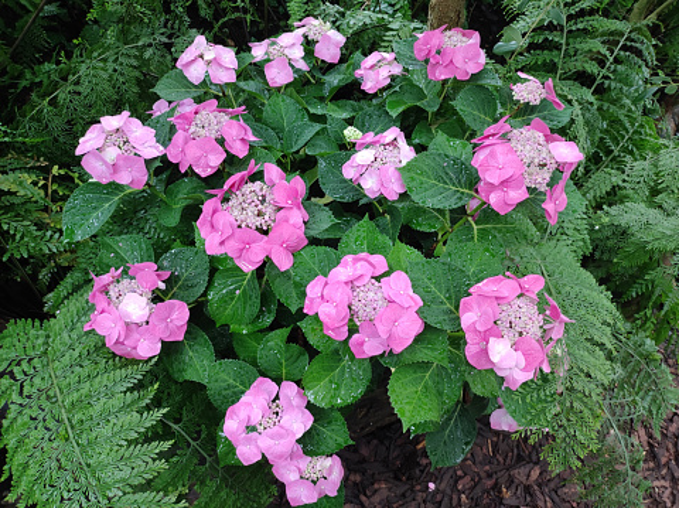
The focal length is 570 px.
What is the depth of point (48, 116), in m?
1.063
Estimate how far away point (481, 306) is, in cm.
65.4
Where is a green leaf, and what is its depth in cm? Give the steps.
Pixel: (439, 180)
Edges: (401, 173), (474, 186)
Span in pixels = √((474 - 401)² + (186 - 173)²) = 74 px
Actual span ≈ 10.3 cm
Depth = focal length × actual span / span in pixels = 570 × 10.3 / 74 = 79.3 cm
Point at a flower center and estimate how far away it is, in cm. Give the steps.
Pixel: (534, 156)
Edges: (521, 129), (546, 188)
Span in pixels = √((546 - 521)² + (188 - 129)²) = 64 px
Actual span ≈ 8.5 cm
Depth = focal length × actual span / span in pixels = 570 × 8.5 / 64 = 75.7 cm
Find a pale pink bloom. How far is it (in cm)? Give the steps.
Pixel: (208, 62)
Edges: (180, 57), (236, 68)
Span in pixels = √((236 - 180)² + (68 - 57)²) = 57 px
Actual span ≈ 9.1 cm
Depth = focal length × actual span / span in pixels = 570 × 9.1 / 57 = 91.0 cm
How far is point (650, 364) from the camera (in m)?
1.045
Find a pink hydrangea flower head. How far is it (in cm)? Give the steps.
Pixel: (509, 327)
Edges: (495, 276), (525, 381)
Span in pixels = √((525 - 495)² + (381 - 276)²) = 109 px
Actual span ≈ 12.6 cm
Depth = focal length × actual span / span in pixels = 570 × 12.6 / 109 = 65.9 cm
